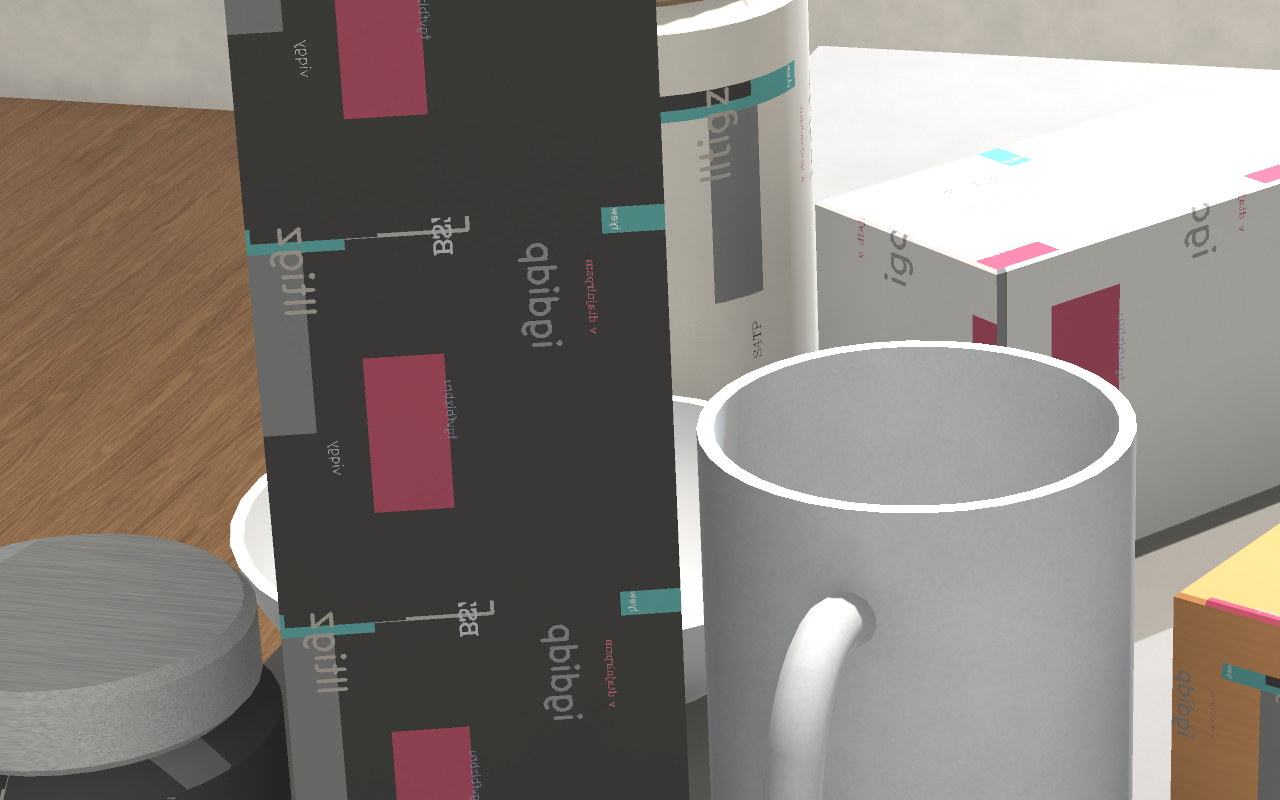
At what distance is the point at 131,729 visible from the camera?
567 mm

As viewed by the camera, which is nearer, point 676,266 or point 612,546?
point 612,546

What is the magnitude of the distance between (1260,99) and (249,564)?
0.492 metres

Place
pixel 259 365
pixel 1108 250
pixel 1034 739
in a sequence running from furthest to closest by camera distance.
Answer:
pixel 1108 250, pixel 1034 739, pixel 259 365

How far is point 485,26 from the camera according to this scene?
466 millimetres

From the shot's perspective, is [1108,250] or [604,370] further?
[1108,250]

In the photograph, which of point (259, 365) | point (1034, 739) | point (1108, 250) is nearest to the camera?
point (259, 365)

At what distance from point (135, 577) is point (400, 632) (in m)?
0.114

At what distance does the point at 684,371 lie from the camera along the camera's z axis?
2.806 ft

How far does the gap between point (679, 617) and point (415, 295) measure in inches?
2.38

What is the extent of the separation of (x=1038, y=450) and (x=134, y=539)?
6.80 inches

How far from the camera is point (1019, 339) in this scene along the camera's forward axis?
802 millimetres

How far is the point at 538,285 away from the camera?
18.91 inches

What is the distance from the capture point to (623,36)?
0.468 meters

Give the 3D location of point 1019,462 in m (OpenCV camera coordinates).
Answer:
(0.072, 0.012, 0.679)

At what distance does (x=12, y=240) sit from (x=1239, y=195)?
271.6 cm

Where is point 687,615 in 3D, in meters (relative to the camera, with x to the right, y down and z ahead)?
(0.011, 0.049, 0.811)

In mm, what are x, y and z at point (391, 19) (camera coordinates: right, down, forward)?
(-32, -49, 465)

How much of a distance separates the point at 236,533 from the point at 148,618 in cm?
19.4

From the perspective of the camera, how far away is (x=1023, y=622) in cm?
62.0

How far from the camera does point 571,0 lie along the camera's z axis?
1.527 feet

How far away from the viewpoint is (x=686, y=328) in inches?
33.51
